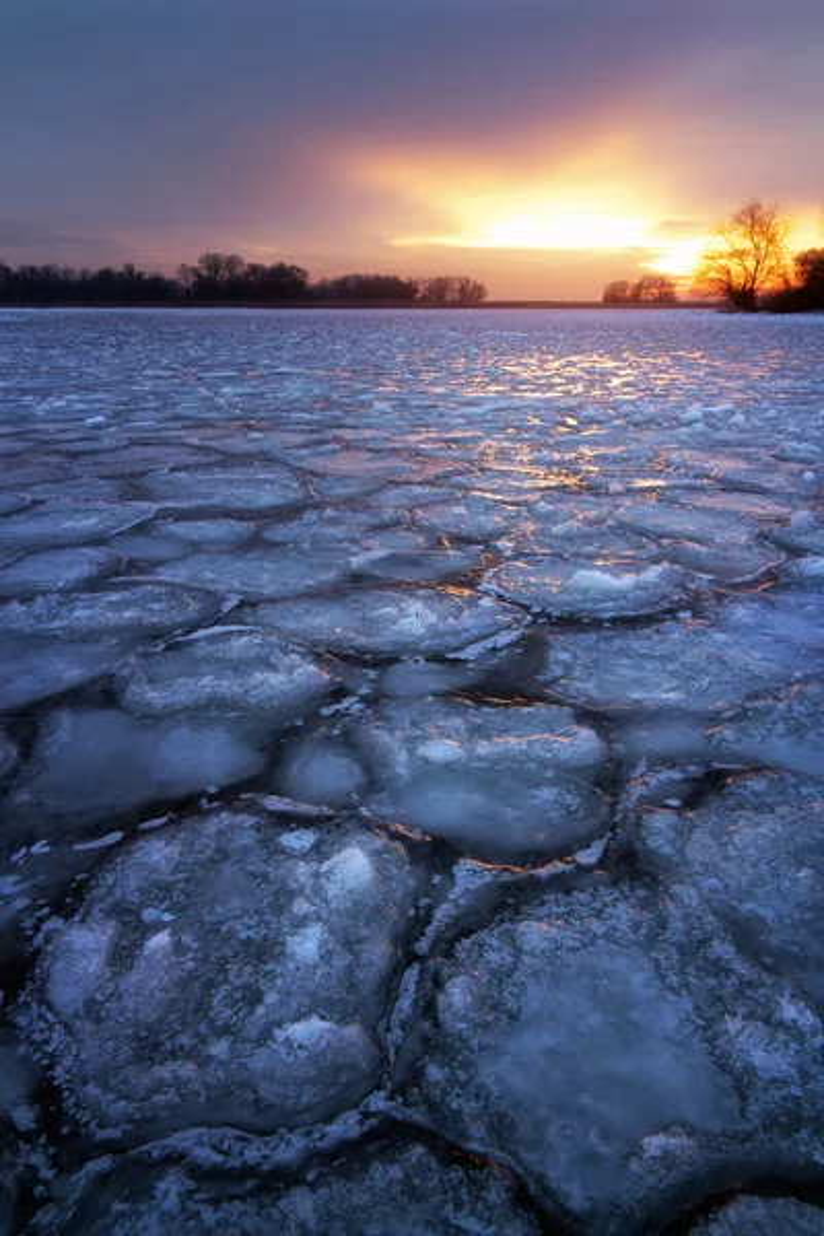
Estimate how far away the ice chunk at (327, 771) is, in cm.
127.4
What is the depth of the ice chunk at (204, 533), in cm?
259.8
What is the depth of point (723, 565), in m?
2.31
